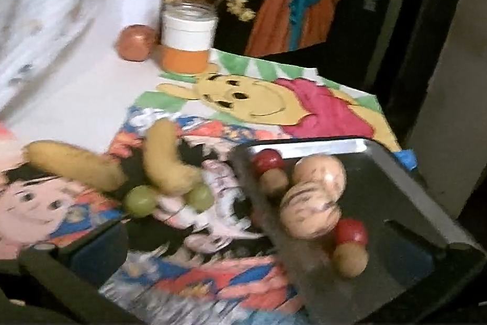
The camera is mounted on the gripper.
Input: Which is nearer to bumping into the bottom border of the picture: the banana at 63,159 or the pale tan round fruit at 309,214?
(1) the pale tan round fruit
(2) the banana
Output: (1)
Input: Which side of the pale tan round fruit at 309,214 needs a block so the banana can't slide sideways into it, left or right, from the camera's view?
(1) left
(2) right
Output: (1)
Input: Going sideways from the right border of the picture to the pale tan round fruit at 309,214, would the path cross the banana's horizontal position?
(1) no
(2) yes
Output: (1)
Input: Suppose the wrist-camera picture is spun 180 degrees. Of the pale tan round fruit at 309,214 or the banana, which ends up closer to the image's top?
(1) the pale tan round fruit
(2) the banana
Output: (1)
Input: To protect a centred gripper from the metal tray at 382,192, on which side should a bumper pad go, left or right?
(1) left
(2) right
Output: (2)
